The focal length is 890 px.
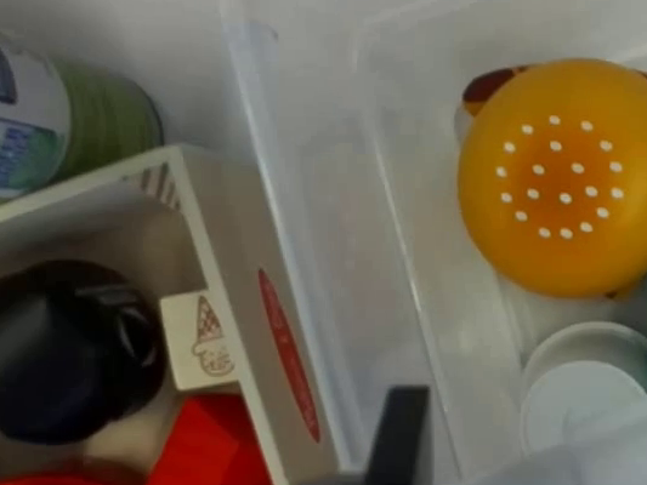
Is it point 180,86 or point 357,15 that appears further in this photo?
point 180,86

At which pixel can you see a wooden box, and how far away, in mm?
[225,222], 264 mm

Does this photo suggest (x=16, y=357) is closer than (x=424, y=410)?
No

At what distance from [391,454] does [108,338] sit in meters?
0.170

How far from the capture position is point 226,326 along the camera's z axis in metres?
0.250

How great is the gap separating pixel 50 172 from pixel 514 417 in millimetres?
156

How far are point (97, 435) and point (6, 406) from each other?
0.047 metres

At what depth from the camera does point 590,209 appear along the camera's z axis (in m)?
0.245

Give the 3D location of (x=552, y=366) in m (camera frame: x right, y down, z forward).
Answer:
(0.061, 0.033, 0.230)

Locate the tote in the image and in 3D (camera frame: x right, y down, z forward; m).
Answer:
(287, 125), at (-0.007, -0.026, 0.207)

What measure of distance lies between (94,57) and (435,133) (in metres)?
0.123

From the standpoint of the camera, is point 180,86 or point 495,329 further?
point 180,86

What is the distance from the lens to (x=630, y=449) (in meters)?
0.153

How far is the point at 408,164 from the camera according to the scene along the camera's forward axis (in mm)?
301

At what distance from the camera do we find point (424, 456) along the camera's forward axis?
138 mm

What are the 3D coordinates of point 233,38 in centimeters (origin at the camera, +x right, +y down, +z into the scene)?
(-1.7, -4.2, 19.5)

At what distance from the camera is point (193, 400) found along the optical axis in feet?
0.949

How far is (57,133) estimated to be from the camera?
266mm

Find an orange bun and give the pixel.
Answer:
(571, 178)

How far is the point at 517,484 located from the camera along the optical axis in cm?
16.0
